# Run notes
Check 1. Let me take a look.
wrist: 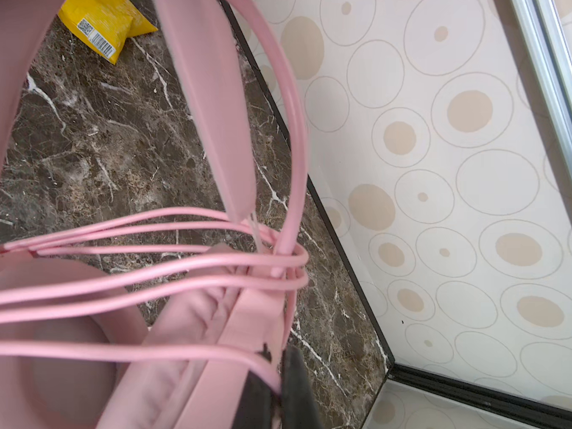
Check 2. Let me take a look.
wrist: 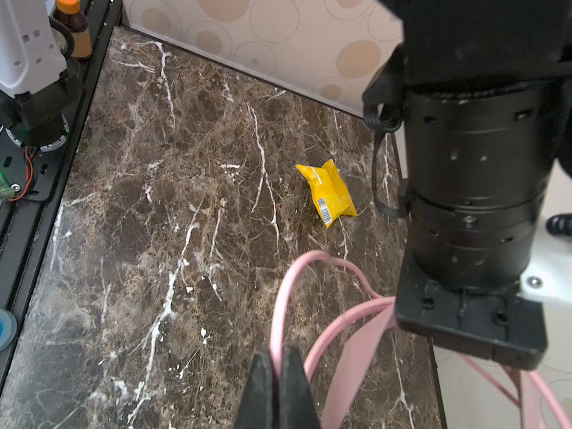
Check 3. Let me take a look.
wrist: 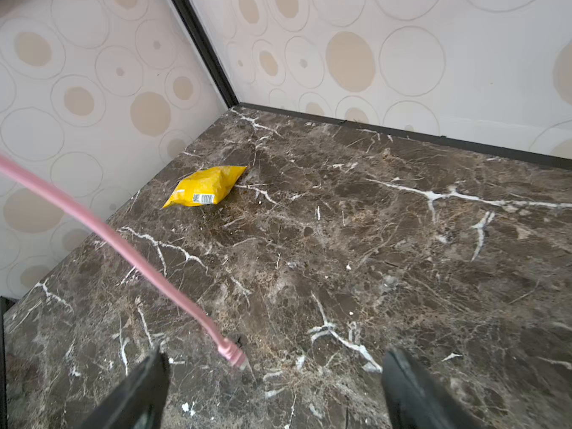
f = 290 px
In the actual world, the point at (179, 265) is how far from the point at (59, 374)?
23.0 cm.
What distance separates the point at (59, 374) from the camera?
44.1 cm.
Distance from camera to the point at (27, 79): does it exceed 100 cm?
No.
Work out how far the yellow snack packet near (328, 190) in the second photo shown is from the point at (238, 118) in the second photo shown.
23.2 cm.
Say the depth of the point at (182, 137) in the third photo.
80.8 cm.
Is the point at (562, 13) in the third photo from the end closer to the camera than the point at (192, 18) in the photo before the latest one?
Yes.
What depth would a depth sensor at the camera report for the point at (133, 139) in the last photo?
72.1 cm.
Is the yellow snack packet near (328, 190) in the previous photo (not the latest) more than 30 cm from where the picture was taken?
Yes.
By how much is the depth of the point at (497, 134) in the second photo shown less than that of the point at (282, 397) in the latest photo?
21.2 cm.
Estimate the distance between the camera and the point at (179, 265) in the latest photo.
49.0 cm.
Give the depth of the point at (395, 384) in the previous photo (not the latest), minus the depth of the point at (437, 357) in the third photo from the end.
-12.3 cm.
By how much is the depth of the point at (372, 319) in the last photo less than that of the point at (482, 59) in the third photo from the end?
6.1 cm.
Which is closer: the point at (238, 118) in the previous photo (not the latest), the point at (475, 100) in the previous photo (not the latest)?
The point at (475, 100) in the previous photo (not the latest).
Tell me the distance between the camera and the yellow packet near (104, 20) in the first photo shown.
36.2 cm.
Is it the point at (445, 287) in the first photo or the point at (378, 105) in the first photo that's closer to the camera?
The point at (378, 105) in the first photo.
